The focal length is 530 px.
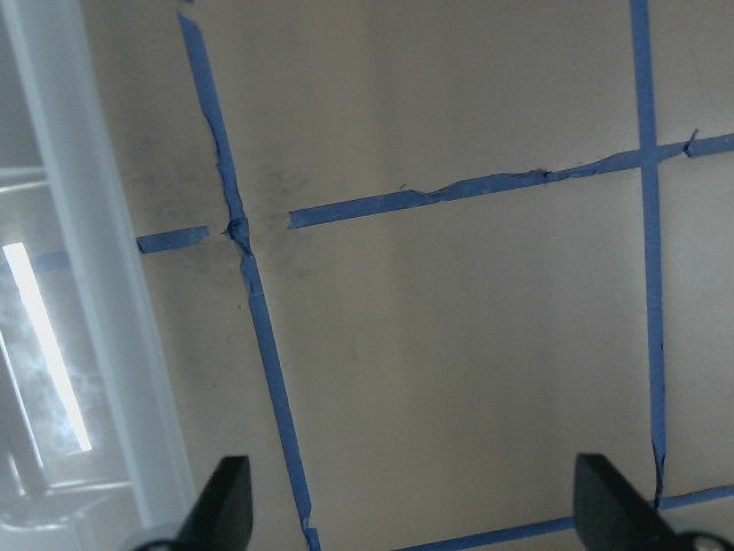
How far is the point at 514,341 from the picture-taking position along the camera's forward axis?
32.8 centimetres

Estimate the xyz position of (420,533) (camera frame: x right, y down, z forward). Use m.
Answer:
(0.031, 0.177, 0.358)

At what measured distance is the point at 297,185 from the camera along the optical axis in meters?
0.30

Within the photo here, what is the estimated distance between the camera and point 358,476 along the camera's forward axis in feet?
1.13

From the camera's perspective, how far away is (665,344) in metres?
0.34

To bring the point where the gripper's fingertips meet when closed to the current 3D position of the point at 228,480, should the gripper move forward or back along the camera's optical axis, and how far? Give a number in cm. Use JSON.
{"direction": "back", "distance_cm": 2.9}

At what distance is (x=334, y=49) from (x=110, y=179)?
0.14 m

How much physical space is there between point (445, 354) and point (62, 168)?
242mm

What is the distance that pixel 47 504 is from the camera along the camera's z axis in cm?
33.5

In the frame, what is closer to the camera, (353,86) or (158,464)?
(353,86)

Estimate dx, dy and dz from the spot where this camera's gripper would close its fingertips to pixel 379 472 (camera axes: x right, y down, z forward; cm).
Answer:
(-0.7, 7.0, 18.5)

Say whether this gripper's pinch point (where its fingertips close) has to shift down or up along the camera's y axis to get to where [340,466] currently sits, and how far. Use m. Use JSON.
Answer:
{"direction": "down", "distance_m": 0.066}

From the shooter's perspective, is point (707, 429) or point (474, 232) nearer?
point (474, 232)

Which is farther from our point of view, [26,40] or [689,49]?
[689,49]

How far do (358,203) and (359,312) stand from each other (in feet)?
0.21

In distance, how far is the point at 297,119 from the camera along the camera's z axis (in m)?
0.29

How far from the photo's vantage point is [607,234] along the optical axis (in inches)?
12.43

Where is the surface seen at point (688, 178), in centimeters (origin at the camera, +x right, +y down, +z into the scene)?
(18.5, -5.5, 31.1)

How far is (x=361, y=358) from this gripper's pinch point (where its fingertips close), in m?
0.17

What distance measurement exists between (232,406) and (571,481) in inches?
9.04

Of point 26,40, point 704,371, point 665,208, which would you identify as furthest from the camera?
point 704,371

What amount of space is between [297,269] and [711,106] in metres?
0.26

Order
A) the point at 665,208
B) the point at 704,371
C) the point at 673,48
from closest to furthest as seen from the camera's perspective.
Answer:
the point at 673,48 < the point at 665,208 < the point at 704,371

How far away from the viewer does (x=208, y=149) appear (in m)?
0.29

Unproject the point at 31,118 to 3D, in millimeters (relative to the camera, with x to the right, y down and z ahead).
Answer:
(-182, -81, 280)

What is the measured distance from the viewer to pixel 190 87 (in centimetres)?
28.1

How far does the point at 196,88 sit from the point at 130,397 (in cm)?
18.6
